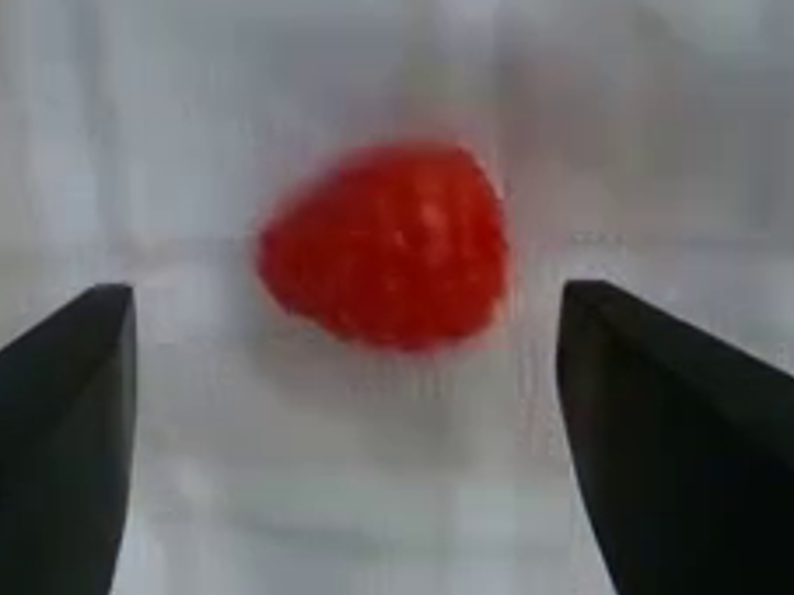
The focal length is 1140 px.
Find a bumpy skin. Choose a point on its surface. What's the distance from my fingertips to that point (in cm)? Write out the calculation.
Where the fingertips would meet: at (365, 329), depth ≈ 10.9 cm
Bumpy skin: at (390, 243), depth ≈ 12.2 cm
Ahead = object depth − fingertip depth = 12.2 − 10.9 = 1.3 cm
Right of the fingertips ≈ 0.4 cm
Down from the fingertips ≈ -0.7 cm
Straight-line distance = √(ahead² + right² + down²) = √(1.3² + 0.4² + (-0.7)²) = 1.5 cm
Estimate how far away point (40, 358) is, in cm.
8.7
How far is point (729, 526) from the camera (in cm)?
7.5
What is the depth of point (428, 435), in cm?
13.8
